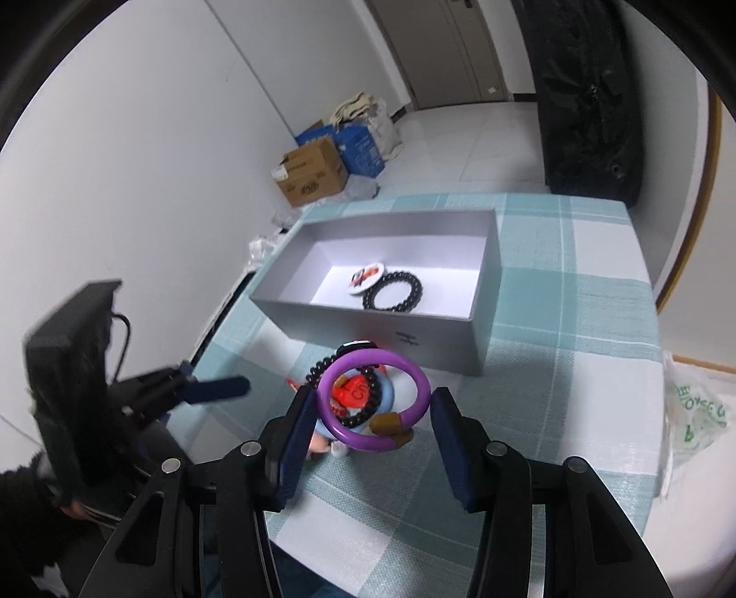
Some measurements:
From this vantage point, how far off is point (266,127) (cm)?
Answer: About 101.7 centimetres
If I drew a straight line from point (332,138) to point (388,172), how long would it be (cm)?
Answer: About 36.3 centimetres
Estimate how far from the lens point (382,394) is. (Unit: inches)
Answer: About 7.2 inches
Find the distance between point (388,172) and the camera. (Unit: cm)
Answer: About 133.3 centimetres
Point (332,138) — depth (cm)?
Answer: About 109.3 centimetres
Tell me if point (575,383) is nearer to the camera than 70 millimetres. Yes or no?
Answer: No
